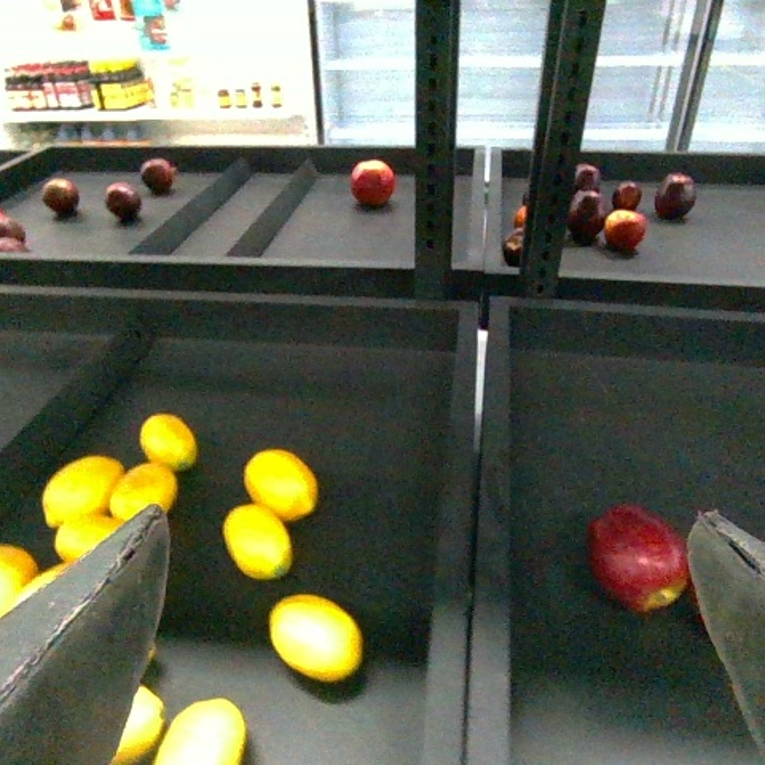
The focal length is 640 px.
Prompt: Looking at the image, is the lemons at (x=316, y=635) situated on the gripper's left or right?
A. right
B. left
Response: B

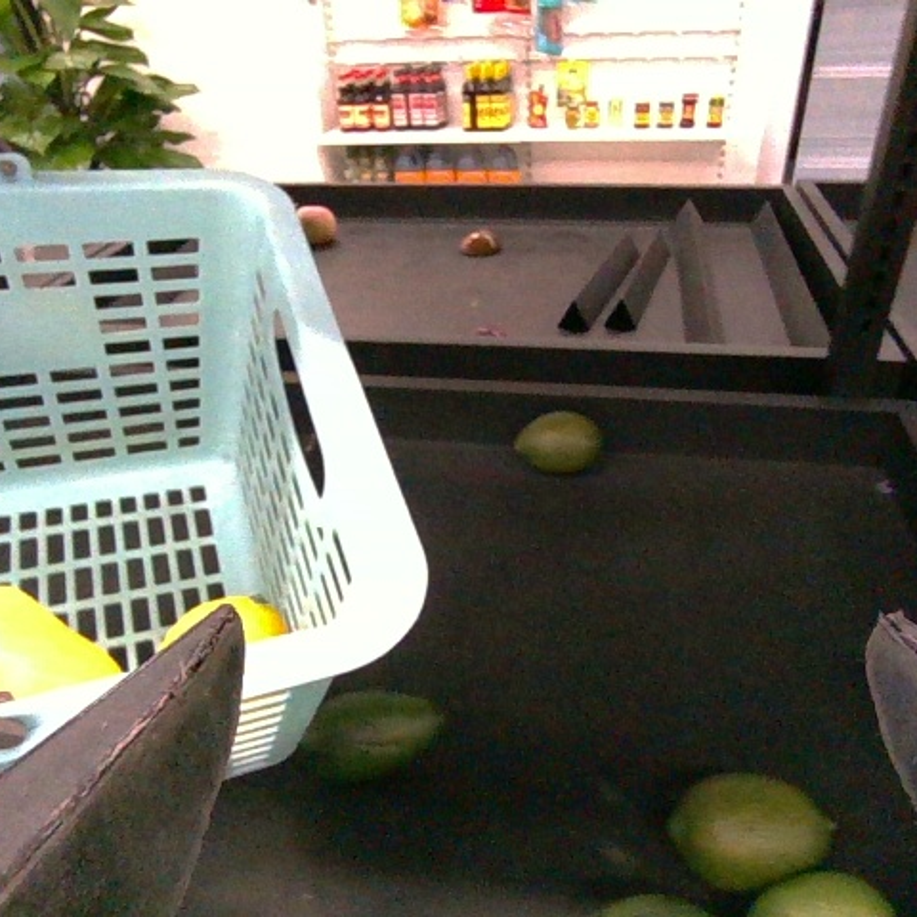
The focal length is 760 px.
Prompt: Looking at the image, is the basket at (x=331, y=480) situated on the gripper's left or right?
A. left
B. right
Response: A

